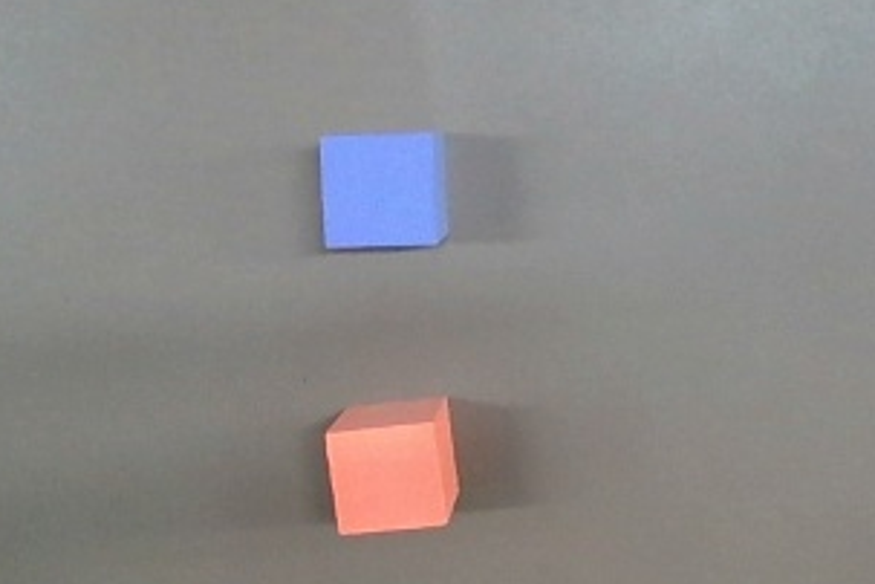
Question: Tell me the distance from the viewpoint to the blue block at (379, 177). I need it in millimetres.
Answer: 598mm

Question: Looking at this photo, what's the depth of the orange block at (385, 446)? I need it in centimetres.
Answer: 62.5cm

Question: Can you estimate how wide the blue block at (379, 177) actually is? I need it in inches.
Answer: 2.6in

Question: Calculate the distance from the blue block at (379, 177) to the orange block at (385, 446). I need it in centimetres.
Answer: 15.0cm

